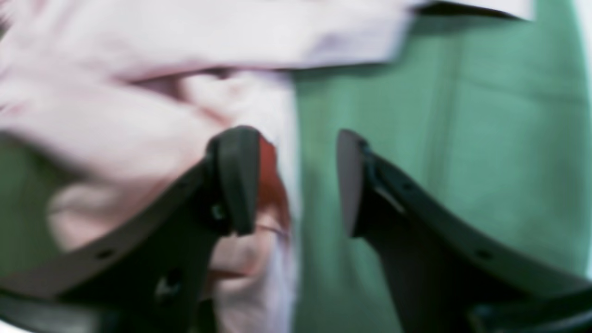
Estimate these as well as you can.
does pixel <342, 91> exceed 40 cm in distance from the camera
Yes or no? no
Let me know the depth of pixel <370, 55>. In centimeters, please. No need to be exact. approx. 25 cm
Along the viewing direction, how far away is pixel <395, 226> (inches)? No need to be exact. approx. 3 in
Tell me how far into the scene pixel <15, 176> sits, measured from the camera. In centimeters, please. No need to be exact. approx. 20 cm
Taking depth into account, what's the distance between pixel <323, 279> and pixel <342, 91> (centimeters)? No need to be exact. approx. 18 cm
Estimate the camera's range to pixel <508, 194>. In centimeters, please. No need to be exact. approx. 24 cm
